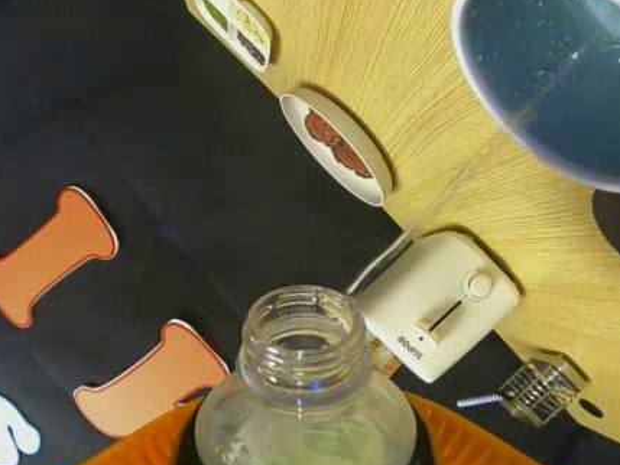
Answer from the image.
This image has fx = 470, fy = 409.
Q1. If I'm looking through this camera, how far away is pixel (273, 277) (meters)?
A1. 0.786

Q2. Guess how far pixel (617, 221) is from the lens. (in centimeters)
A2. 30.4

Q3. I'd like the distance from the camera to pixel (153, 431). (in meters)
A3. 0.120

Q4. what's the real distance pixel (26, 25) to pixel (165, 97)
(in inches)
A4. 18.3

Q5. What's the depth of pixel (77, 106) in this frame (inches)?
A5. 33.0

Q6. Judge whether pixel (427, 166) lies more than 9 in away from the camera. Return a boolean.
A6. True

